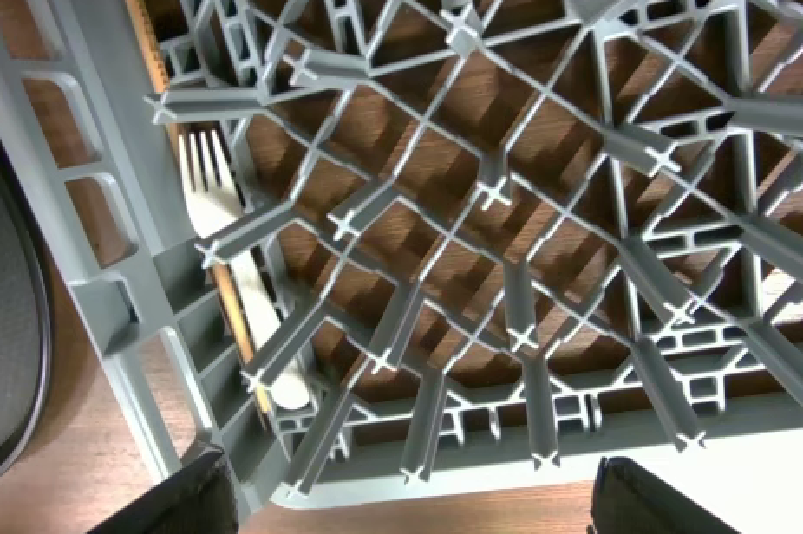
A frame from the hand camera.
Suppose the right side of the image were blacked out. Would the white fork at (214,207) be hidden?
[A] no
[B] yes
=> A
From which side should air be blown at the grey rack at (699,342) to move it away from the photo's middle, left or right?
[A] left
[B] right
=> A
